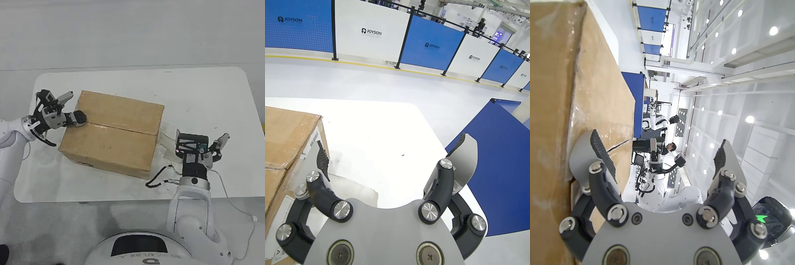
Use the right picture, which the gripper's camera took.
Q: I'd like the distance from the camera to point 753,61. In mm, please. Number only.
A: 5879
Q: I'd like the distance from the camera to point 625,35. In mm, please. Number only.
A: 2908
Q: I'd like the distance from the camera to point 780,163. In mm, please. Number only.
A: 4876
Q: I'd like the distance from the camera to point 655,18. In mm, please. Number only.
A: 3522
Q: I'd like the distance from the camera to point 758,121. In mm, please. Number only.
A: 5885
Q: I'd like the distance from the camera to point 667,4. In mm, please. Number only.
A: 3008
